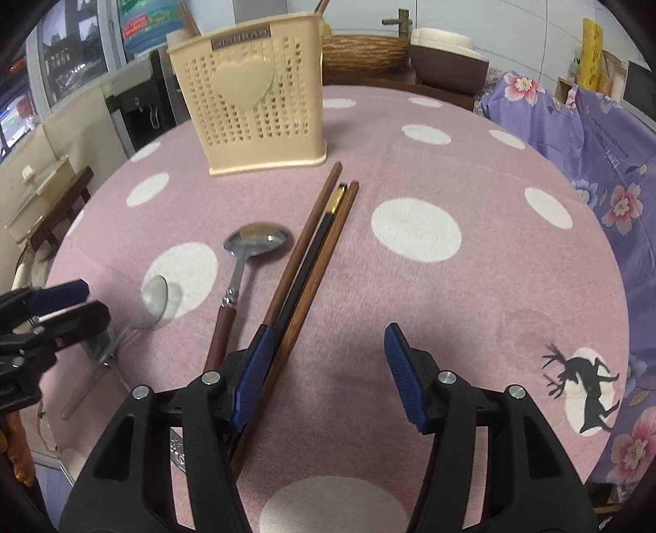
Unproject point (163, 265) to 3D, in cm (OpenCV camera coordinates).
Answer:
(-13.1, 0.1, 17.0)

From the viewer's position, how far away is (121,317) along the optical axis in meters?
0.140

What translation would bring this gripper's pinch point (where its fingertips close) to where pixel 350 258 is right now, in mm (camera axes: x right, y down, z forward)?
(13, -40, 34)

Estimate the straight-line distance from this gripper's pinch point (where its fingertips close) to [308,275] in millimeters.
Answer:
40

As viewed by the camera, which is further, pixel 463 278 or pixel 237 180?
pixel 237 180

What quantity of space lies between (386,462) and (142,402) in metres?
0.104

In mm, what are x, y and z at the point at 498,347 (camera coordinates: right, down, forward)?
(99, 49, 117)

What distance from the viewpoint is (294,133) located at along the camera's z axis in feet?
0.700

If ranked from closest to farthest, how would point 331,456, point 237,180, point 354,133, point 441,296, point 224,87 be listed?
point 331,456, point 441,296, point 224,87, point 237,180, point 354,133

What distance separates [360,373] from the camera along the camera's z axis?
0.386 feet

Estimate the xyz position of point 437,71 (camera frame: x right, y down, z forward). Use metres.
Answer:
(0.289, -0.513, 0.475)

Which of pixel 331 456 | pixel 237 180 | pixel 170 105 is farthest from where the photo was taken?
pixel 170 105

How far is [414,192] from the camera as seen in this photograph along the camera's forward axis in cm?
20.7

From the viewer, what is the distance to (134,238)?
0.194 m

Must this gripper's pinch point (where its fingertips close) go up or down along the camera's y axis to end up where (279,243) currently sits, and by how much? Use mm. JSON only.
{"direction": "up", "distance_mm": 50}

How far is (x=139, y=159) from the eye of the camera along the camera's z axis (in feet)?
1.092

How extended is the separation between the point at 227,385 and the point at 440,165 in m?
0.269

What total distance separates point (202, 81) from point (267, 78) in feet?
0.204

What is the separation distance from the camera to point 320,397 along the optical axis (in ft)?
0.363

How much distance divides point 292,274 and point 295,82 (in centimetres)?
16.1

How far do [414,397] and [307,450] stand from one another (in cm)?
6.1

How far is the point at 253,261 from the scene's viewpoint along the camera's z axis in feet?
0.547

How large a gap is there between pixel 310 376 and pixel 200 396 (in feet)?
0.210

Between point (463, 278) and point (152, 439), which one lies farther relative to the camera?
point (463, 278)

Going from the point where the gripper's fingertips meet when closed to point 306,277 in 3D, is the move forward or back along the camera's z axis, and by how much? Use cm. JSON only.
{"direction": "forward", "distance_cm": 2.2}

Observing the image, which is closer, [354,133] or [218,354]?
[218,354]

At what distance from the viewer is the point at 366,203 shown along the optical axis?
198 mm
